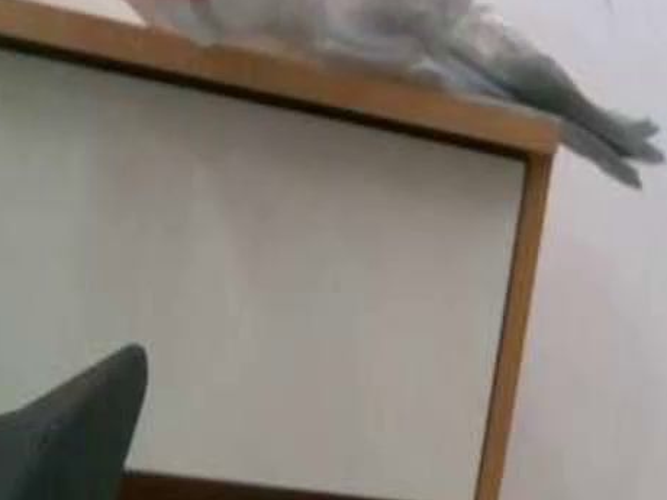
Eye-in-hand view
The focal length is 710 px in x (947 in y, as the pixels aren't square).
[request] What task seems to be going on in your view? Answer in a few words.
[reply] Unclear; no task is evident
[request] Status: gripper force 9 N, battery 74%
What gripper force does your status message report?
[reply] The status message reports a gripper force of 9 N.
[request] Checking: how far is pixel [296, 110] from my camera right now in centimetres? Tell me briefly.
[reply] Looking through the camera, pixel [296, 110] is about 33.4 centimetres away.
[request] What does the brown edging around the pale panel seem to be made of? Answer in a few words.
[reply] Wood, or a wood-look material
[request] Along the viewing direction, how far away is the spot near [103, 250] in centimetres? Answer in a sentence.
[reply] The spot near [103, 250] has a depth from the camera of 33.7 centimetres.
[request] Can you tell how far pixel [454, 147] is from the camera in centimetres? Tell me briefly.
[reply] Pixel [454, 147] is at a depth of 34.6 centimetres.
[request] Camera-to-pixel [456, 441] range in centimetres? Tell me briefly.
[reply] The camera sees pixel [456, 441] at a depth of 37.2 centimetres.
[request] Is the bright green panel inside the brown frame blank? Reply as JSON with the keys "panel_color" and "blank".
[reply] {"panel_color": "off-white or light grey, not bright green", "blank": true}
